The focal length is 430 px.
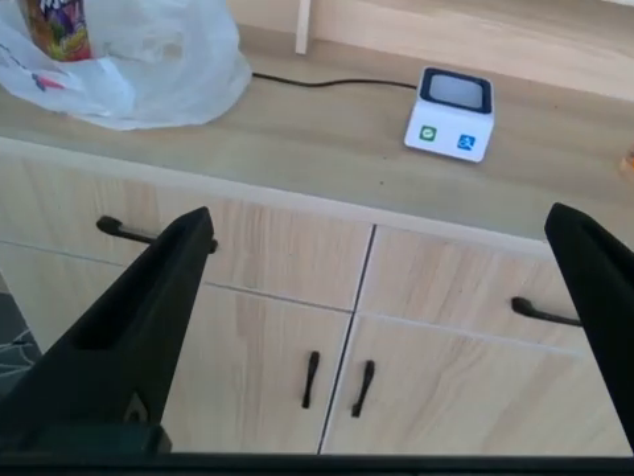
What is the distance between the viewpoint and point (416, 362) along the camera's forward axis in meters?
0.534

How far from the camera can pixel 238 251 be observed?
47.0cm

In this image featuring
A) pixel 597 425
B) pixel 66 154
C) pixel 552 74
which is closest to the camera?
pixel 66 154

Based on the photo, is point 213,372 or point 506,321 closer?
point 506,321

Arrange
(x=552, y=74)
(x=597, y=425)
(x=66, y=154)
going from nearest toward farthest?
(x=66, y=154)
(x=597, y=425)
(x=552, y=74)

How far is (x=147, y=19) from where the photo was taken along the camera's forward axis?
0.631 meters

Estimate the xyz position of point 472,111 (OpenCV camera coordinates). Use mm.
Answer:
(175, -142, 472)

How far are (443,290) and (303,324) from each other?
0.176 metres

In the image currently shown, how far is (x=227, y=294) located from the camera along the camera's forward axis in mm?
516

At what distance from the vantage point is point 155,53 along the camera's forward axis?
621 millimetres

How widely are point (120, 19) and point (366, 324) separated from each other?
1.779 ft

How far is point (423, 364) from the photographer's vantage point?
53.4cm

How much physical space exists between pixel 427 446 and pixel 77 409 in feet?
2.311

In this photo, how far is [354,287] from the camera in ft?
1.543

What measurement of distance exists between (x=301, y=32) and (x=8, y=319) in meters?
1.241

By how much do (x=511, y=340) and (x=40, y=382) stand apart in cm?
50.6

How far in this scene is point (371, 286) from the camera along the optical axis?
0.464 metres

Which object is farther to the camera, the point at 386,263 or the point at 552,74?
the point at 552,74

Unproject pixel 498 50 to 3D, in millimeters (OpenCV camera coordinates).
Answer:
(314, -323, 718)

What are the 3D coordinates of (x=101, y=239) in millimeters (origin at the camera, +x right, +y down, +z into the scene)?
(-239, 2, 498)

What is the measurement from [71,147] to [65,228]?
10.5 cm

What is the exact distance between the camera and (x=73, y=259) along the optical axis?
0.529m
